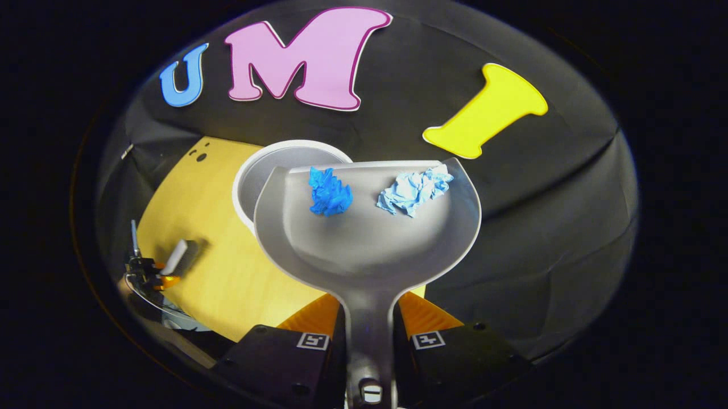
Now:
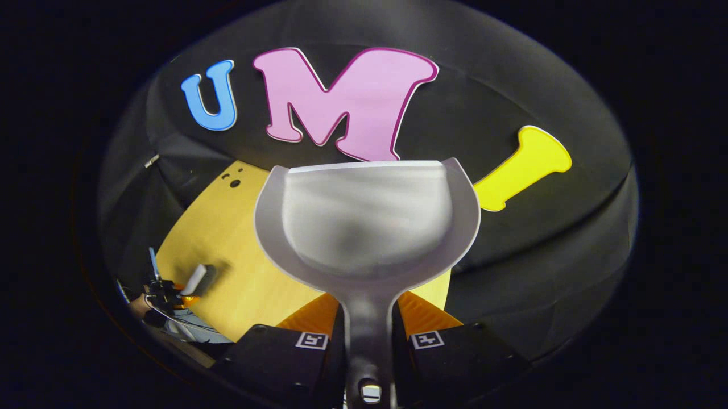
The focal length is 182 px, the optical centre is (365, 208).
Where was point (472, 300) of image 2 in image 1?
[457, 265]
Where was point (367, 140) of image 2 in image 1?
[325, 85]
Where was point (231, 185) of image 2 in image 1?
[197, 159]
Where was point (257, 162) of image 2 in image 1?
[224, 134]
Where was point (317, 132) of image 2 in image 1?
[276, 85]
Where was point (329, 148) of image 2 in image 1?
[288, 99]
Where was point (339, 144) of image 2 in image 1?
[297, 93]
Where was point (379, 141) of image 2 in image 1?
[337, 84]
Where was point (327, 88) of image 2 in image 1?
[286, 45]
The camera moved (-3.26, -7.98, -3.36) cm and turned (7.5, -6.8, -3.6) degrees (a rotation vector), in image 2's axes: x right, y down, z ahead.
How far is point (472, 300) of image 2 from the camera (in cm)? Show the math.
Same point in image 1: (457, 265)
Lens distortion: too large to triangulate
Depth: about 61.2 cm
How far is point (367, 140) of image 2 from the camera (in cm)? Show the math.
Same point in image 1: (325, 85)
Lens distortion: too large to triangulate
Depth: about 35.5 cm
